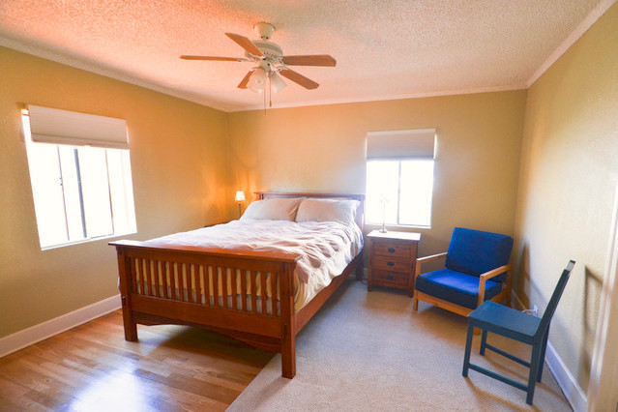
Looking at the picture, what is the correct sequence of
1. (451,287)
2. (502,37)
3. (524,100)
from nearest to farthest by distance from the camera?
1. (502,37)
2. (451,287)
3. (524,100)

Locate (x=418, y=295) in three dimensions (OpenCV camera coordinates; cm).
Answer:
(112, 92, 286)

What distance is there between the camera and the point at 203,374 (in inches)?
76.8

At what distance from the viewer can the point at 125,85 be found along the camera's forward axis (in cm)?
300

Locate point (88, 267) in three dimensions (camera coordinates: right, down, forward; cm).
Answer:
(-220, 61, 277)

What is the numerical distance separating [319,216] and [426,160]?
4.97 ft

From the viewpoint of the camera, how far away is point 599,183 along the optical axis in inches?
64.5

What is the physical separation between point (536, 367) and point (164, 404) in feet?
7.36

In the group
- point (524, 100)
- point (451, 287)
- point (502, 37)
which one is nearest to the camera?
point (502, 37)

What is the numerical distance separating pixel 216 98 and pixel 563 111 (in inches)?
146

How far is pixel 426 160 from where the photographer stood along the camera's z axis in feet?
11.5

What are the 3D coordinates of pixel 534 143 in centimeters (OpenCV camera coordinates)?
(223, -62, 274)

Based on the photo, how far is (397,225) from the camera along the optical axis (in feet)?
12.3

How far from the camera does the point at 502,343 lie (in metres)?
2.32

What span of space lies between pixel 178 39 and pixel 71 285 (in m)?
2.44

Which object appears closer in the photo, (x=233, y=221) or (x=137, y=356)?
(x=137, y=356)

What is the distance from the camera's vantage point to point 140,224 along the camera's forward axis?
10.6ft

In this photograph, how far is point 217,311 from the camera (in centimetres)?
205

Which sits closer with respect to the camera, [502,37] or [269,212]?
[502,37]

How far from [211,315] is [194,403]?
0.54m

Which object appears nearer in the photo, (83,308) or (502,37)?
(502,37)

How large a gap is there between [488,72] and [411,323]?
257 cm

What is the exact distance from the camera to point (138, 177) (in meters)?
3.19
